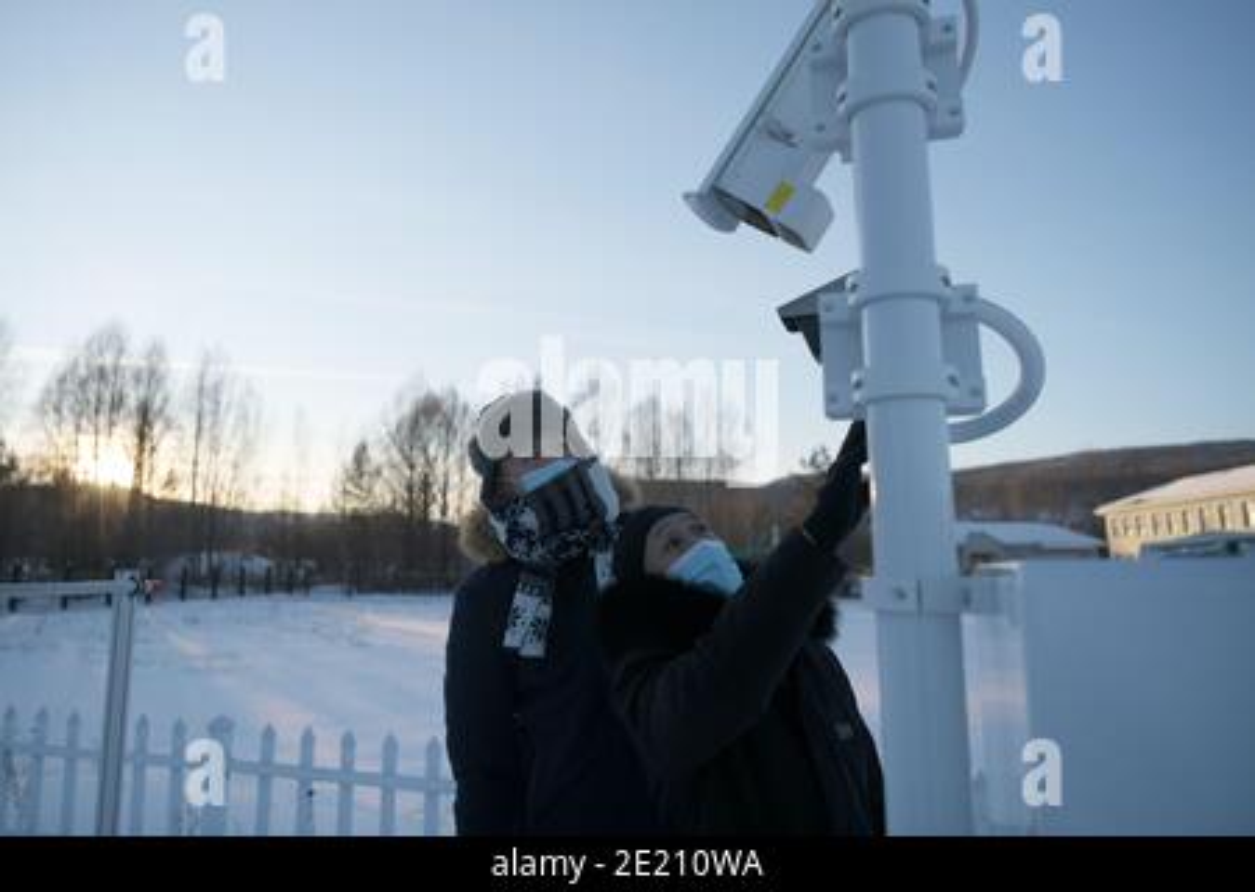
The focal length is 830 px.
the black winter jacket at pixel (746, 701), width 0.51 meters
